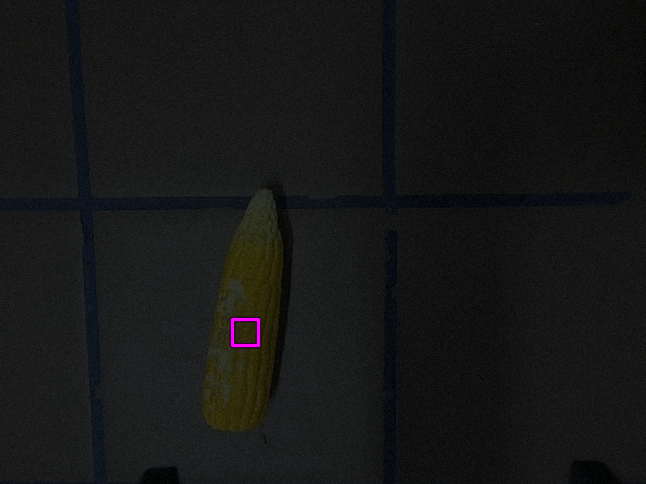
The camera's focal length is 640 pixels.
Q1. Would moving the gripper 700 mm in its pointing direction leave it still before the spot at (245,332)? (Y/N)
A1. N

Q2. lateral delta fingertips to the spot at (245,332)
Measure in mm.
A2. Left: 69 mm

